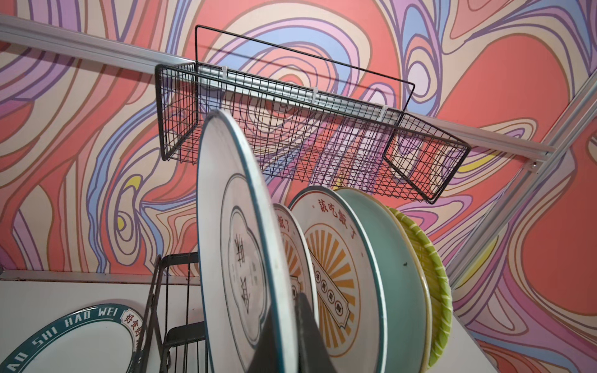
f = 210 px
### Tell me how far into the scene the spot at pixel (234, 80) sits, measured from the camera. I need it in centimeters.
33.2 cm

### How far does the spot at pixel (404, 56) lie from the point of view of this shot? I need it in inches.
15.4 in

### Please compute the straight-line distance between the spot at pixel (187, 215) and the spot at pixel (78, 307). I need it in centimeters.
26.7 cm

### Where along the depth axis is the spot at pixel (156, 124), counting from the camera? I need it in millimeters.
390 mm

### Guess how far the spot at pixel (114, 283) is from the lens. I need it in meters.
0.491 m

